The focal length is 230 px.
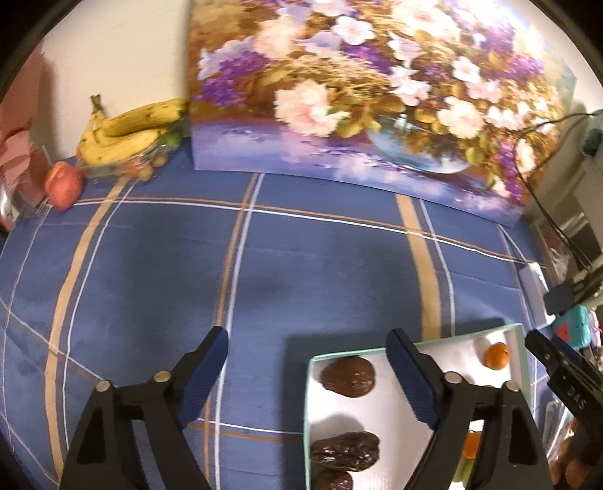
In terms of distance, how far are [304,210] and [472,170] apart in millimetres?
264

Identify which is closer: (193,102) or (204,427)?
(204,427)

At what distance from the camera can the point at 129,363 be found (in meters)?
0.158

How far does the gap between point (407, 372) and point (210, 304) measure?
175 millimetres

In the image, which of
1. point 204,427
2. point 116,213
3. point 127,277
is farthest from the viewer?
point 116,213

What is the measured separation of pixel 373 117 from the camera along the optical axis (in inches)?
8.94

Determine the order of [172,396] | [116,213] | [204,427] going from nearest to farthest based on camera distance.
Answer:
[172,396] < [204,427] < [116,213]

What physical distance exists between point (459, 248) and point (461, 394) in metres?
0.279

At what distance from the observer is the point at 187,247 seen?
0.223 m

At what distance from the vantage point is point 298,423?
162 mm

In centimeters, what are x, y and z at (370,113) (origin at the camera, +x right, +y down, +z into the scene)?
(7.8, -17.9, 22.3)

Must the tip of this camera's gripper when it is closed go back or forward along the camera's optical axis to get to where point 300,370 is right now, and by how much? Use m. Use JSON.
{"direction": "forward", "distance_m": 0.054}

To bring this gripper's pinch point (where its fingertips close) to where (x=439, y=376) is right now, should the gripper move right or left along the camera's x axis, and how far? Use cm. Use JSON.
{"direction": "right", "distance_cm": 5.0}

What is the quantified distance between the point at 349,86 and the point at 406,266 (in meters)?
0.215

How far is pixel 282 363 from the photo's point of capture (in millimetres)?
185

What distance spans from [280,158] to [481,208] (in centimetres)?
34.2

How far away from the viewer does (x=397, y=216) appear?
0.282 meters

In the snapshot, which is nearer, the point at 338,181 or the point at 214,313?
the point at 214,313

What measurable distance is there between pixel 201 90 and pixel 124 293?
0.247m

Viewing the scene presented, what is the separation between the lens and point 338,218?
10.45 inches

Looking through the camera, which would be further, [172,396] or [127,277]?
[127,277]

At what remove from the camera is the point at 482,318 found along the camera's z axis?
22.3cm

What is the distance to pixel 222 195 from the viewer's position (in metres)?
0.263

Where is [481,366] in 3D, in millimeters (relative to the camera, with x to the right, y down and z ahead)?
(211, 121, 196)

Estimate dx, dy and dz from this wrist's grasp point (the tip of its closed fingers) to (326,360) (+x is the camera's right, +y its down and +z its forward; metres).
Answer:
(0.018, 0.043, 0.047)

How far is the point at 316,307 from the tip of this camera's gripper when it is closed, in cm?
8.1

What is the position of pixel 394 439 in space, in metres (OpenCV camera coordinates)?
(0.082, 0.160, 0.156)
